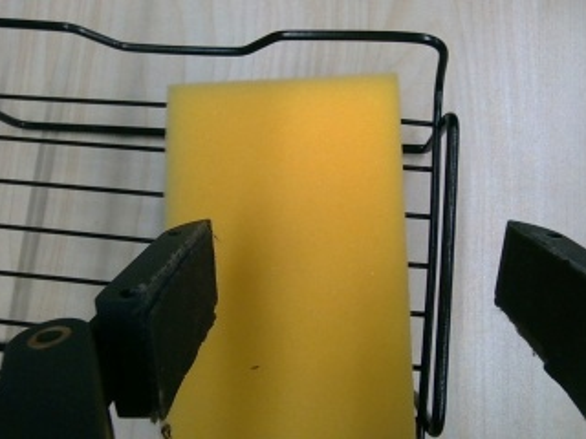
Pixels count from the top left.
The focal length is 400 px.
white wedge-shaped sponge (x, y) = No white wedge-shaped sponge in view.
depth of the sponge at column 286, row 247 = 11.2 centimetres.
the spot at column 546, row 242 depth from viewpoint = 7.8 centimetres.
